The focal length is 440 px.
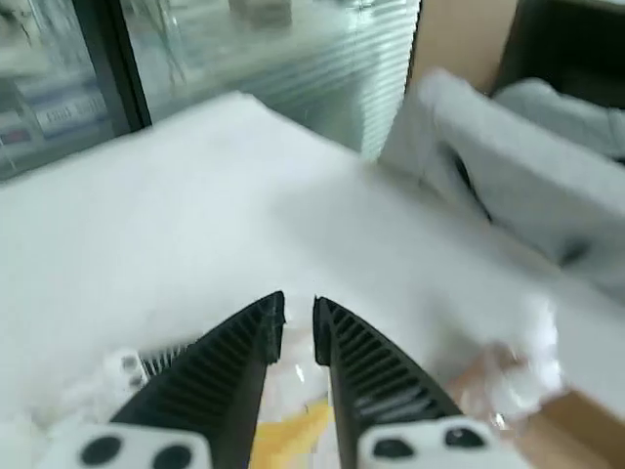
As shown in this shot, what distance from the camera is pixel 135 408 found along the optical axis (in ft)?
0.279

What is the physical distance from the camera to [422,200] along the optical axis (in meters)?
0.558

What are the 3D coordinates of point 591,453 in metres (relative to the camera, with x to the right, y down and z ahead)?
(0.206, 0.167, 0.335)

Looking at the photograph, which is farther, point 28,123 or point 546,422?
point 28,123

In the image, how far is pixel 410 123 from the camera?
41.2 centimetres

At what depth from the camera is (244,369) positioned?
0.099 m

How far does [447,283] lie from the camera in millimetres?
460

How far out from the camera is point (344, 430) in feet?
0.292

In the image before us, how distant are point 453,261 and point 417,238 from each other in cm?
4.9

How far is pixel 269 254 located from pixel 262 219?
0.060 metres

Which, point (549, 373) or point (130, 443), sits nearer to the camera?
point (130, 443)

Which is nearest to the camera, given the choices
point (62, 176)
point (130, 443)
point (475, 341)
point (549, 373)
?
point (130, 443)

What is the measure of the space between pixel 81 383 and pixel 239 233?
21.6 centimetres

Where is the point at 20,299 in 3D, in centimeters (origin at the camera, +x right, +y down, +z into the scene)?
(-29.8, 6.4, 43.6)

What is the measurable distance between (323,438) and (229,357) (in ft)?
0.905

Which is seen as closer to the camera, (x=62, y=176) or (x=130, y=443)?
(x=130, y=443)

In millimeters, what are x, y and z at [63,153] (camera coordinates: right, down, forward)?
(-355, -111, 610)

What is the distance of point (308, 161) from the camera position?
2.034ft

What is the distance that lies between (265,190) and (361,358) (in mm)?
483

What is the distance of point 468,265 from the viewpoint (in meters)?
0.479

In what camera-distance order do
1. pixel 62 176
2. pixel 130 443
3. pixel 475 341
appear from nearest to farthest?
pixel 130 443
pixel 475 341
pixel 62 176

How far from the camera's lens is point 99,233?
507 mm

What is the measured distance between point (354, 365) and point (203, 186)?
51.0 cm
